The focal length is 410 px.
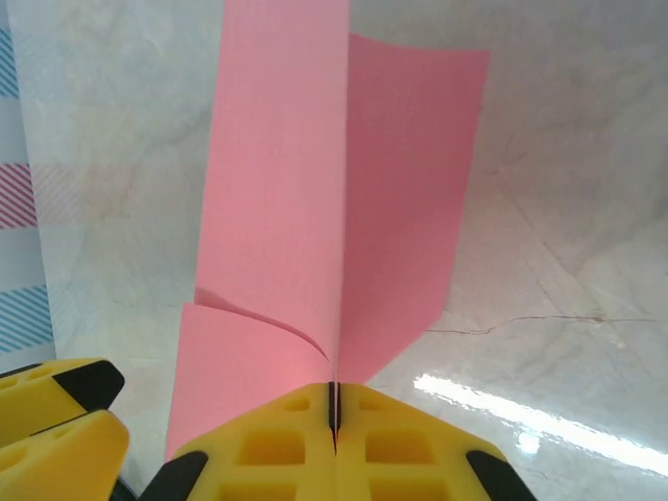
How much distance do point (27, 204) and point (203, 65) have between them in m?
0.45

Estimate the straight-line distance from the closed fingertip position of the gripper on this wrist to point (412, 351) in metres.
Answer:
0.09

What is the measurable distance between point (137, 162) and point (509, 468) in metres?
0.33

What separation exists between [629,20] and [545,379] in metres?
0.11

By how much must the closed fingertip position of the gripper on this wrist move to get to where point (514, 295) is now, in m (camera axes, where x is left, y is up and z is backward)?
(-0.064, 0.019, -0.052)

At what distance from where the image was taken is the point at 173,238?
0.988 ft

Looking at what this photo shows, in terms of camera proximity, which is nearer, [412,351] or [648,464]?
[648,464]

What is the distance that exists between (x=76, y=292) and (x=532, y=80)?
506mm

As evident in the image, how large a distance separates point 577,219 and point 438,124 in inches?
2.30

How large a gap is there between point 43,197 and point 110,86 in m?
0.26

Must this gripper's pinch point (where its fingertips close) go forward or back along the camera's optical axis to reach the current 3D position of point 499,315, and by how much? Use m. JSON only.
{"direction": "forward", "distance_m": 0.057}

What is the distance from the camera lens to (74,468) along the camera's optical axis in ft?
0.40

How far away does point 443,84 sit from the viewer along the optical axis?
15.0 centimetres

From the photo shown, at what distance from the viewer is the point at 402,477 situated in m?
0.06

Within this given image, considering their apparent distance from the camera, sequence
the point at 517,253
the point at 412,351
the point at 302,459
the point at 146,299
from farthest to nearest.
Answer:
the point at 146,299, the point at 412,351, the point at 517,253, the point at 302,459

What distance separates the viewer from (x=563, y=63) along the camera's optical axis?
0.410ft

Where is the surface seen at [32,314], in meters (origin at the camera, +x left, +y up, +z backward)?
(0.421, -0.089, -0.577)

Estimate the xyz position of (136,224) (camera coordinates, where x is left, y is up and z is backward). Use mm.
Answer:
(160, 23, -340)

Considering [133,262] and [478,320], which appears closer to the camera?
[478,320]

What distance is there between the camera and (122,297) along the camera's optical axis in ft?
1.25

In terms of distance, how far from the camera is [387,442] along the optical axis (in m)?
0.07

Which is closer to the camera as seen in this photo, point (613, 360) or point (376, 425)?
point (376, 425)

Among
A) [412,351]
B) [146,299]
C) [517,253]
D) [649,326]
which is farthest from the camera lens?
[146,299]

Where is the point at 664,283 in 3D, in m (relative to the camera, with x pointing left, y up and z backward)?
(-0.096, -0.009, -0.116)

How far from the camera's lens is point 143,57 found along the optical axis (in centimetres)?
29.3

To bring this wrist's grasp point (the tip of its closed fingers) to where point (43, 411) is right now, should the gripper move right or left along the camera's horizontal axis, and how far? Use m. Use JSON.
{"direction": "left", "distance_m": 0.123}

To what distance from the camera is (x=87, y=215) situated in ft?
1.36
